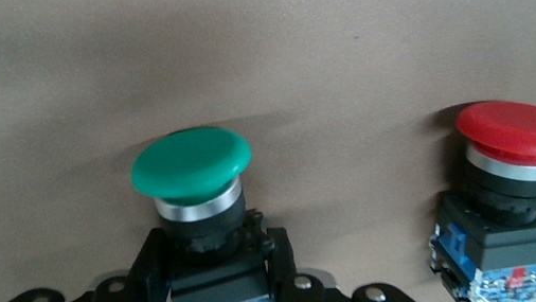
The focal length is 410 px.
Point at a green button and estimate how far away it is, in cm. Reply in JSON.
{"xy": [186, 167], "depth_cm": 12.5}
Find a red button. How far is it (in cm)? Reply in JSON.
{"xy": [514, 132], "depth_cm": 13.3}
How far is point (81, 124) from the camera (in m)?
0.140
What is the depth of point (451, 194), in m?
0.161
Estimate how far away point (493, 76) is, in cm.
15.3
